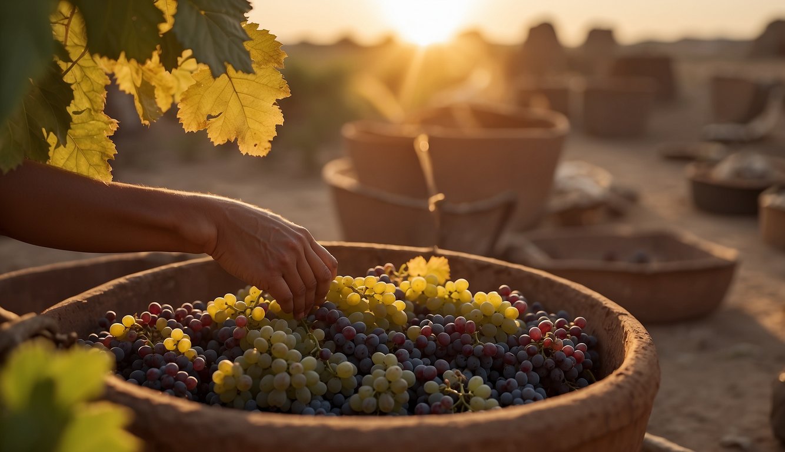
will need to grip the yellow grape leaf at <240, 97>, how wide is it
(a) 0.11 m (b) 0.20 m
a
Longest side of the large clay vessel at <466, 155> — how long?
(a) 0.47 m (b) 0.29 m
a
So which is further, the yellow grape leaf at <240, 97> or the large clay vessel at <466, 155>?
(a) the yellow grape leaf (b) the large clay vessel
b
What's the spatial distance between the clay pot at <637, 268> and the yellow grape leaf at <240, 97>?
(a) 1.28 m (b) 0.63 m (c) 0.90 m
a
